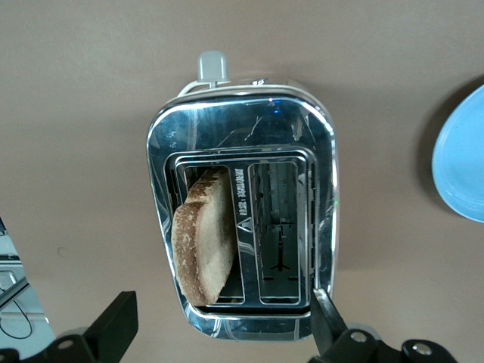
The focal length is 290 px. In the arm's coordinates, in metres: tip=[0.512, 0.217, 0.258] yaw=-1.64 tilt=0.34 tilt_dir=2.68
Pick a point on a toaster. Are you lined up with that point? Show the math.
Toaster: at (262, 128)
Where the gripper would land: (245, 218)
Offset right in the image ≈ 0.014 m
Offset up in the image ≈ 0.076 m
Image right, in the arm's axes = (cos(yaw), sin(yaw)) = (cos(-1.64), sin(-1.64)) = (-0.069, -0.998)
Image up, in the arm's axes = (-sin(yaw), cos(yaw)) = (0.998, -0.069)
Move = offset right × image right + offset up × image up = 0.014 × (-0.069, -0.998) + 0.076 × (0.998, -0.069) = (0.075, -0.019) m
Goal = tip + move = (0.512, 0.217) + (0.075, -0.019) = (0.587, 0.198) m
Distance to move = √(0.075² + (-0.019)²) = 0.077 m
Lined up (within 0.02 m)? 0.077 ≥ 0.02, so no
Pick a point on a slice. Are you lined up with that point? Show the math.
Slice: at (204, 240)
Where the gripper would land: (245, 218)
Offset right in the image ≈ -0.029 m
Offset up in the image ≈ -0.004 m
Image right, in the arm's axes = (cos(yaw), sin(yaw)) = (cos(-1.64), sin(-1.64)) = (-0.069, -0.998)
Image up, in the arm's axes = (-sin(yaw), cos(yaw)) = (0.998, -0.069)
Move = offset right × image right + offset up × image up = -0.029 × (-0.069, -0.998) + (-0.004) × (0.998, -0.069) = (-0.002, 0.029) m
Goal = tip + move = (0.512, 0.217) + (-0.002, 0.029) = (0.510, 0.246) m
Distance to move = √((-0.002)² + 0.029²) = 0.029 m
Lined up (within 0.02 m)? 0.029 ≥ 0.02, so no
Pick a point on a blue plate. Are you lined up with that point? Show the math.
Blue plate: at (457, 162)
Where the gripper would land: (245, 218)
Offset right in the image ≈ 0.254 m
Offset up in the image ≈ -0.001 m
Image right, in the arm's axes = (cos(yaw), sin(yaw)) = (cos(-1.64), sin(-1.64)) = (-0.069, -0.998)
Image up, in the arm's axes = (-sin(yaw), cos(yaw)) = (0.998, -0.069)
Move = offset right × image right + offset up × image up = 0.254 × (-0.069, -0.998) + (-0.001) × (0.998, -0.069) = (-0.019, -0.253) m
Goal = tip + move = (0.512, 0.217) + (-0.019, -0.253) = (0.493, -0.036) m
Distance to move = √((-0.019)² + (-0.253)²) = 0.254 m
Lined up (within 0.02 m)? 0.254 ≥ 0.02, so no
